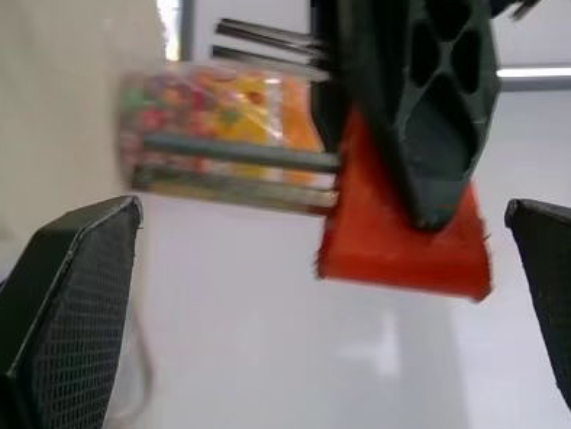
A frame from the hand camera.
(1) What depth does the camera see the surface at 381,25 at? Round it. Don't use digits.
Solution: Ten centimetres
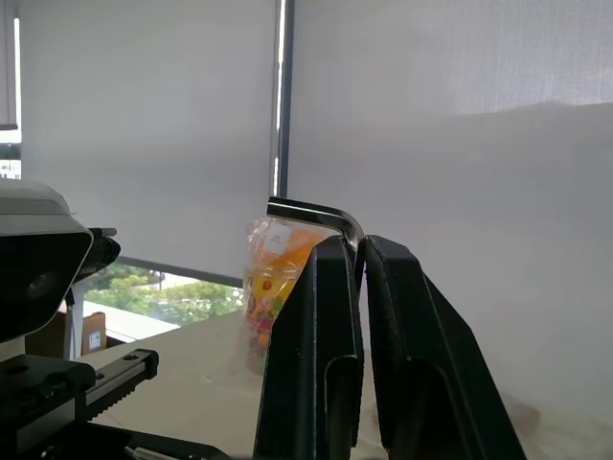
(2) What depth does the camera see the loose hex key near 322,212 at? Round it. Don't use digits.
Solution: Eleven centimetres
